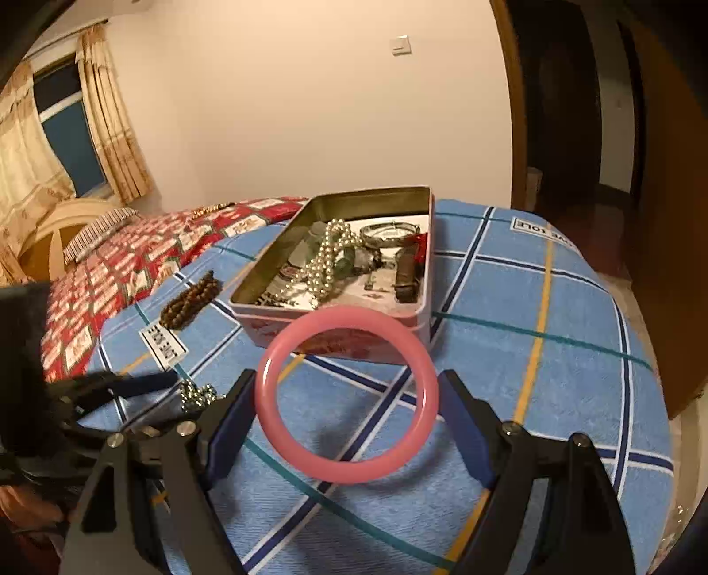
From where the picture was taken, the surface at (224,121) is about 1.4 m away.
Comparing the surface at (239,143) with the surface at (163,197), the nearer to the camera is the surface at (239,143).
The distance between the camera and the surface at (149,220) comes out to 1.0 m.
